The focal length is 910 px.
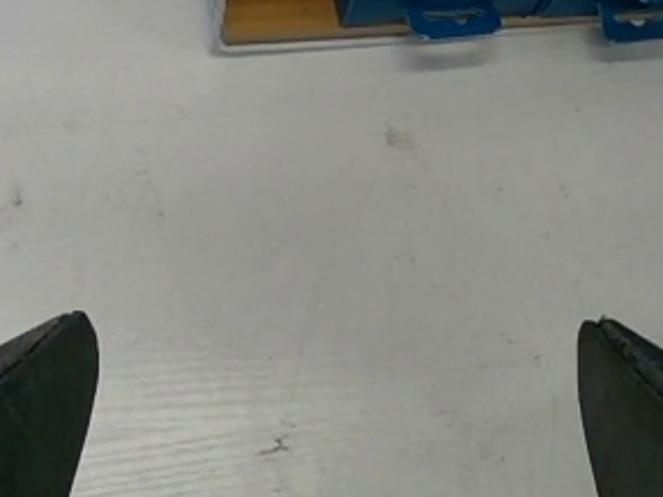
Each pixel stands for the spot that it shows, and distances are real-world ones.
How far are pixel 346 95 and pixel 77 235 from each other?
156 millimetres

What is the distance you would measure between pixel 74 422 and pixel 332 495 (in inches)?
11.58

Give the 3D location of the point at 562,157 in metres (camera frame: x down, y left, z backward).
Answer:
(-0.050, -0.128, -0.494)

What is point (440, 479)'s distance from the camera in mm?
429

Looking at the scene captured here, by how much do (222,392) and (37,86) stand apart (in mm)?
178

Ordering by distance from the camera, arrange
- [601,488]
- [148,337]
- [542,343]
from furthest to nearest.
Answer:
1. [542,343]
2. [148,337]
3. [601,488]

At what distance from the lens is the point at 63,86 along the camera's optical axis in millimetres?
456

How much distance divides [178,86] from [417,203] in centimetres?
13.7

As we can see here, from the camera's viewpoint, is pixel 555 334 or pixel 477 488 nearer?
pixel 477 488

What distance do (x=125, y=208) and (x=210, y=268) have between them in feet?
0.17

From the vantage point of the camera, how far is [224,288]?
439 millimetres

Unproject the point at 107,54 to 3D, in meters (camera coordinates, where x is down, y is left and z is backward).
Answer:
(-0.099, 0.114, -0.465)

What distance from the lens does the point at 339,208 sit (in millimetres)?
462

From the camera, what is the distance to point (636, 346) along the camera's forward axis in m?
0.12

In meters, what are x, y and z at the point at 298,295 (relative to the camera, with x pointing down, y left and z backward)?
(0.023, 0.016, -0.445)

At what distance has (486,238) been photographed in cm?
47.1

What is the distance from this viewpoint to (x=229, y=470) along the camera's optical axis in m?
0.41

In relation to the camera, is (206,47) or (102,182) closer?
(102,182)

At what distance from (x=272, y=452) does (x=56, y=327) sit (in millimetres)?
296

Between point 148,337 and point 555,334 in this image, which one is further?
point 555,334

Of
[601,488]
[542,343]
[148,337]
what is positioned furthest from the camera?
[542,343]

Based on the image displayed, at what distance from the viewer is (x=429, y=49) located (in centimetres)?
49.9

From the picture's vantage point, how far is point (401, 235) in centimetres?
46.3
